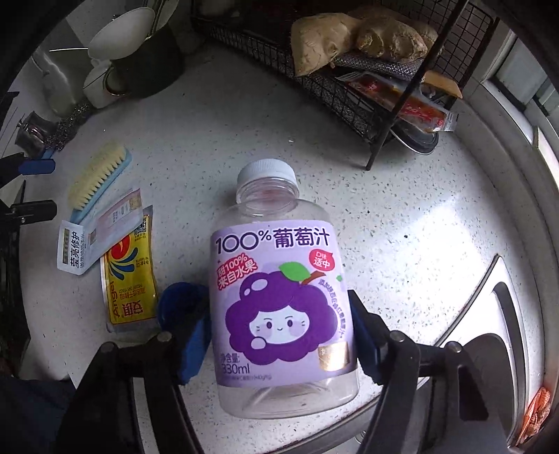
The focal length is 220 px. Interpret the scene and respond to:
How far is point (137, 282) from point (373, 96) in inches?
8.54

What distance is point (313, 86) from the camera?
0.474ft

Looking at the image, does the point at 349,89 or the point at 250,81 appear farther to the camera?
the point at 250,81

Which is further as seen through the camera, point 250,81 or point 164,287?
point 250,81

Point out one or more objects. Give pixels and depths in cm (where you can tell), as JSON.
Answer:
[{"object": "black wire rack", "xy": [332, 87]}, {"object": "empty grape juice bottle", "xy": [280, 290], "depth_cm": 8.3}, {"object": "speckled white worktop", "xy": [402, 227], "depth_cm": 14.3}, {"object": "white-and-pink pouch", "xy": [101, 234], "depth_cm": 14.8}, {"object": "steel sink", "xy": [489, 332]}, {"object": "yellow yeast sachet", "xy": [129, 279], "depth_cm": 14.1}]

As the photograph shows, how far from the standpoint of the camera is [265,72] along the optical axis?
191 mm

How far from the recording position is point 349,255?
141 millimetres

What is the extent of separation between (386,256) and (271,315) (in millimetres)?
100

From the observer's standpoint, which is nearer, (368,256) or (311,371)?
(311,371)

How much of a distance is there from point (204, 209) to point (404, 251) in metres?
0.154

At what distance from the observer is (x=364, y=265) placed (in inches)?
5.44

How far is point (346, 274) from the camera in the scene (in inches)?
5.43

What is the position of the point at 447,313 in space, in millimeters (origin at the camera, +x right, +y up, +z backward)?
(131, -60, -125)

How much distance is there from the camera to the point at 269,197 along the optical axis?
0.351ft

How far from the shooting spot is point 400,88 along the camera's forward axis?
0.357ft

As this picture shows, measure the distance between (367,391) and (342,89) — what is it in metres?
0.225

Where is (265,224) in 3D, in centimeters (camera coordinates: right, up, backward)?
(-0.7, 0.6, -9.4)

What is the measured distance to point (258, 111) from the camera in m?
0.175
